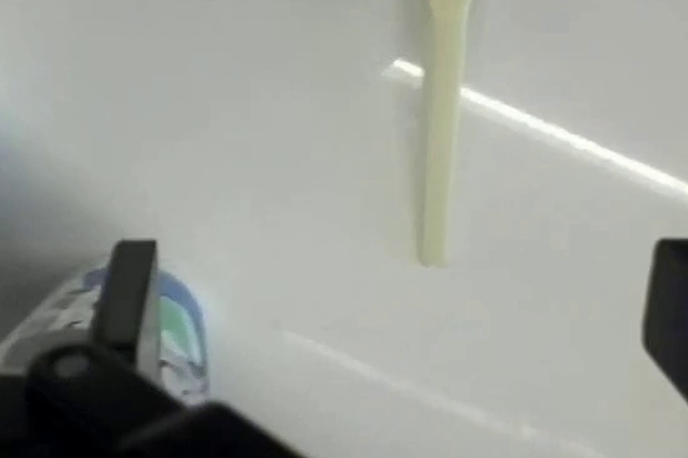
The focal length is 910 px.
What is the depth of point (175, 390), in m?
0.261
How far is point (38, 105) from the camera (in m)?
0.326
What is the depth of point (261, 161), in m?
0.325
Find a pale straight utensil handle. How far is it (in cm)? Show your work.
Location: (444, 74)
Edges: (427, 265), (448, 18)
Size in the image = sqrt((448 - 427)^2 + (265 - 18)^2) = 248 px
True size ≈ 8.8 cm
Distance from the camera = focal length * true size / size in the image = 910 * 8.8 / 248 = 32.3 cm
